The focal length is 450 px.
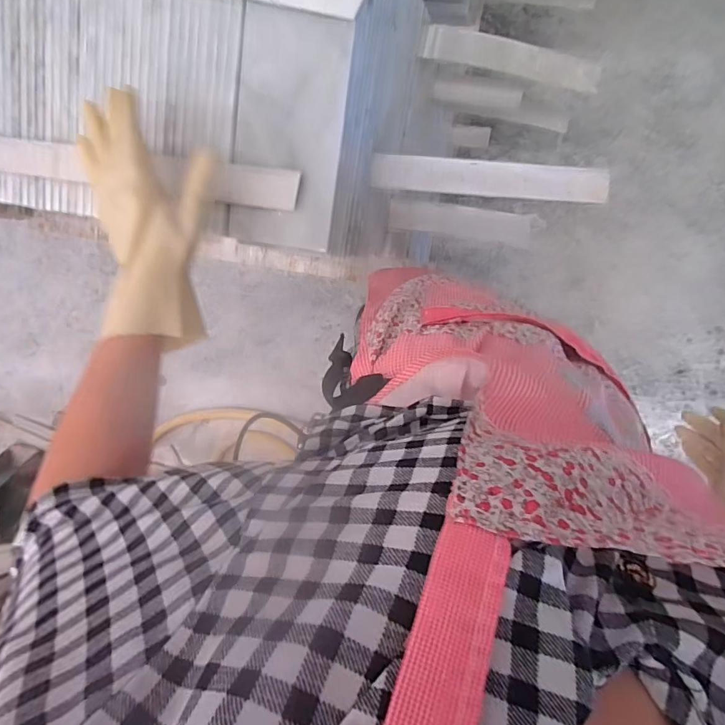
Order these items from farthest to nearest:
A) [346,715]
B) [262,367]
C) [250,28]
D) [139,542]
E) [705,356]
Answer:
[262,367]
[705,356]
[250,28]
[139,542]
[346,715]

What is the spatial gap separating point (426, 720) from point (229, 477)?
0.150 meters

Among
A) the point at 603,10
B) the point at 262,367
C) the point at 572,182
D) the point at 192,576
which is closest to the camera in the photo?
the point at 192,576

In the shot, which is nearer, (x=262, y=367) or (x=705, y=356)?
(x=705, y=356)

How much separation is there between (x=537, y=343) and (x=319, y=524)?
25.0 centimetres

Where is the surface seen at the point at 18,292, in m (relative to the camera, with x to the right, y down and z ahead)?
(-1.106, -0.228, 1.420)

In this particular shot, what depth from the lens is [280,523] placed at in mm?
195

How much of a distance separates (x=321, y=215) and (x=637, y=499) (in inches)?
13.18

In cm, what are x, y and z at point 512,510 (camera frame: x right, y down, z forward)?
(5.5, 5.4, 16.9)

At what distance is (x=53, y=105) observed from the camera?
448 millimetres

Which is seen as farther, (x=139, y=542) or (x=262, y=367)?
(x=262, y=367)

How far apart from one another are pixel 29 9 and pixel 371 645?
0.625 metres

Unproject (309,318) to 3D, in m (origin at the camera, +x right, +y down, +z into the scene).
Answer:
(-0.154, -0.127, 1.299)

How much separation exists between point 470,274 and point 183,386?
3.012 feet

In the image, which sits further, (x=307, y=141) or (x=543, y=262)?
(x=543, y=262)

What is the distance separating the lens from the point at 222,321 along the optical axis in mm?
1319

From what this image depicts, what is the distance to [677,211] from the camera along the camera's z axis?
3.339ft

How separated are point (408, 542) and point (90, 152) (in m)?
0.410

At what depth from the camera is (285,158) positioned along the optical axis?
41.3cm

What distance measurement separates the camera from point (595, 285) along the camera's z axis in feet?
3.644

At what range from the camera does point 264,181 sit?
42.0 centimetres

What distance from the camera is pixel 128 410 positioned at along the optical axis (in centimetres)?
34.6

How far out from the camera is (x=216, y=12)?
39.5 centimetres
